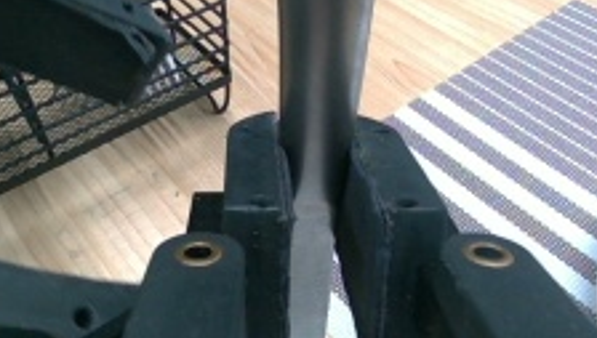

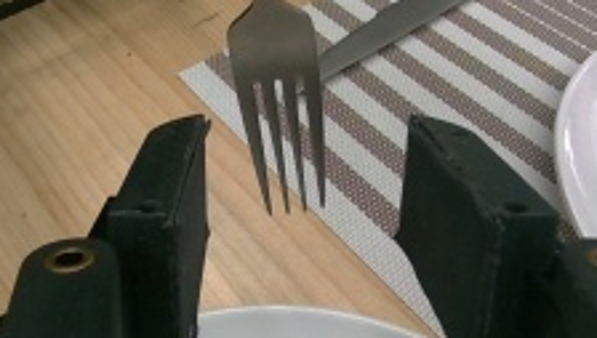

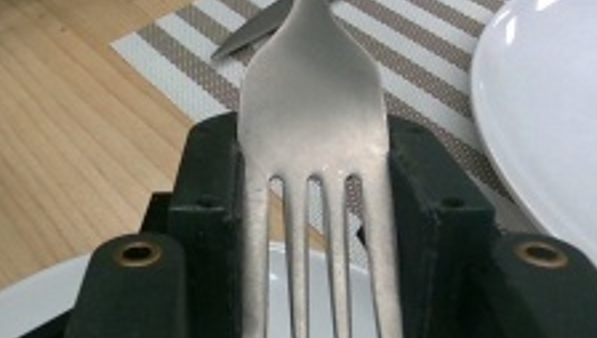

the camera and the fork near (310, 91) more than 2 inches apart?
Yes.

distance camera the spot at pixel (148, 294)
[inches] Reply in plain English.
Estimated at 2.4 inches.

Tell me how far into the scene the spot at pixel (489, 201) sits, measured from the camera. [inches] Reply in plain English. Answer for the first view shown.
11.5 inches, roughly.

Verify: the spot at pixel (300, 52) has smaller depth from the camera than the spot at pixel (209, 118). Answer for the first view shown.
Yes.

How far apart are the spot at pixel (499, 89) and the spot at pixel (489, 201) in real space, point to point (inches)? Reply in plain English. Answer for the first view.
Looks like 3.4 inches.

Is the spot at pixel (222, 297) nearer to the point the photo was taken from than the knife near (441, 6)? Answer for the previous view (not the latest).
Yes.

